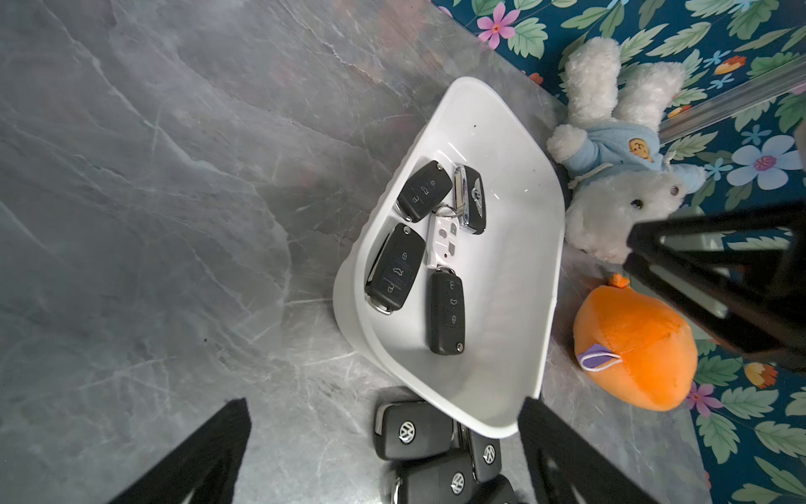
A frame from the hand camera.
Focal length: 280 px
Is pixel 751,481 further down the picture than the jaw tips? Yes
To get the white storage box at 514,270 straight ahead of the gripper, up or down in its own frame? down
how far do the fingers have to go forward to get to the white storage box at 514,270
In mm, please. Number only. 171
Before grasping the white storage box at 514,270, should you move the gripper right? Yes
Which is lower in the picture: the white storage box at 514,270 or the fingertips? The fingertips
